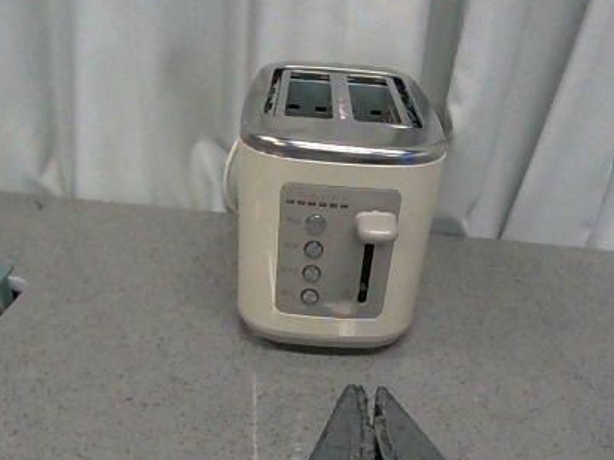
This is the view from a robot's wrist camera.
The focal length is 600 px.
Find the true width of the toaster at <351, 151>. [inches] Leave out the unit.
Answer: 5.7
